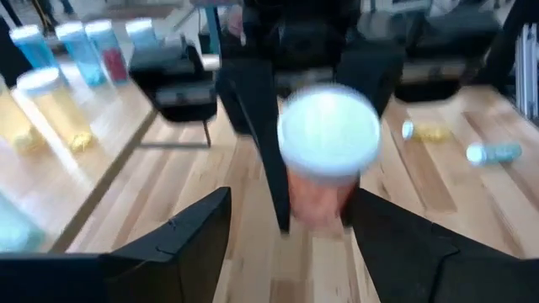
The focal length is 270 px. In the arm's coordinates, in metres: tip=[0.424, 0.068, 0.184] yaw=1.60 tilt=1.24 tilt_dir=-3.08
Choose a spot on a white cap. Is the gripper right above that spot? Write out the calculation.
White cap: pixel (328, 124)
Spot straight below the gripper: (296, 201)
Error right in the picture ≈ 0.009 m
Error up in the picture ≈ -0.009 m (measured parallel to the ground, though from here the point appears above the landing spot)
Picture right, in the arm's axes = (cos(yaw), sin(yaw)) = (cos(1.60), sin(1.60)) = (-0.029, 1.000)
Picture up, in the arm's axes = (-sin(yaw), cos(yaw)) = (-1.000, -0.029)
Move = error right × picture right + error up × picture up = 0.009 × (-0.029, 1.000) + (-0.009) × (-1.000, -0.029) = (0.009, 0.009) m
Target = tip + move = (0.424, 0.068) + (0.009, 0.009) = (0.433, 0.077) m
Distance to move = √(0.009² + 0.009²) = 0.013 m
Lined up (within 0.02 m)? 0.013 < 0.02, so yes
